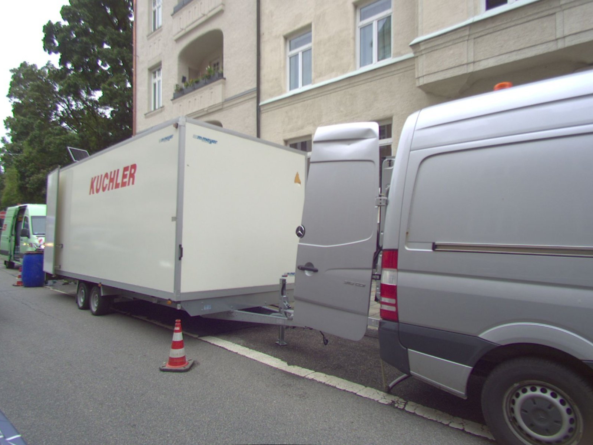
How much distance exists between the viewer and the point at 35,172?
2691 cm

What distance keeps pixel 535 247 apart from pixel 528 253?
0.06 meters

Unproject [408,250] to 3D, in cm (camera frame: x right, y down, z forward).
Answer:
(89, 22, 301)

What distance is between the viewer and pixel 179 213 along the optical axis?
4551 mm

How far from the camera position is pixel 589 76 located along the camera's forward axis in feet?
8.13

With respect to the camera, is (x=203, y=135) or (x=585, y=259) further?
(x=203, y=135)

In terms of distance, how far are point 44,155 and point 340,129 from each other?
3207 centimetres

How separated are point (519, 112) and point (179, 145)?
3565mm

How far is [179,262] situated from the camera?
14.8 feet

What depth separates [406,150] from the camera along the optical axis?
317 cm

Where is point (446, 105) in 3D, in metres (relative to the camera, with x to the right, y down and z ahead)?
(1.19, -0.91, 3.02)

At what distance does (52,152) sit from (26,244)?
1634 centimetres

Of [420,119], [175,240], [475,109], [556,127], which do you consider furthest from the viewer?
[175,240]

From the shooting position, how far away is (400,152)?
321cm

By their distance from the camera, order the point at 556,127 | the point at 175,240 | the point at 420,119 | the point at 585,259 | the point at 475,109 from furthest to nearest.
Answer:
the point at 175,240 → the point at 420,119 → the point at 475,109 → the point at 556,127 → the point at 585,259

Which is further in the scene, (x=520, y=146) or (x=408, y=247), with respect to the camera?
(x=408, y=247)

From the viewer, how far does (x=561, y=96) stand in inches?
100

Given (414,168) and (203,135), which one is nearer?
(414,168)

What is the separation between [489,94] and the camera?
2808 millimetres

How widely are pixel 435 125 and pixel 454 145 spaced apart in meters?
0.26

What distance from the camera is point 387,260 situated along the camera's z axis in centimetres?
311

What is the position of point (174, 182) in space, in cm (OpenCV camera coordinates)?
(-155, -49, 463)

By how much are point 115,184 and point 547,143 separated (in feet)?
18.8
